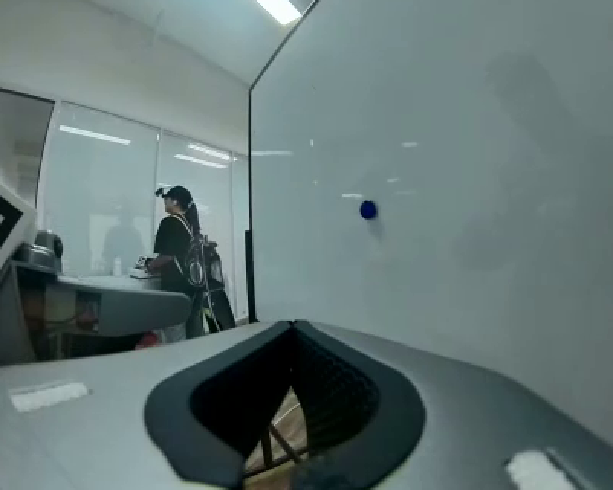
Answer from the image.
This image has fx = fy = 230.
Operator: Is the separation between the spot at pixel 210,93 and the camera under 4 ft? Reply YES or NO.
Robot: NO
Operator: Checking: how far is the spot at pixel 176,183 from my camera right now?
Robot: around 7.5 ft
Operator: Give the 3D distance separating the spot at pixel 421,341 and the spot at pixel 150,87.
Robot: around 9.6 ft
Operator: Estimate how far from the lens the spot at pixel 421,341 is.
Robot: around 1.0 ft
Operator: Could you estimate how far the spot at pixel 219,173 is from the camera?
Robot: around 8.9 ft
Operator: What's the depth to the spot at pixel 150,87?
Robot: around 5.8 ft
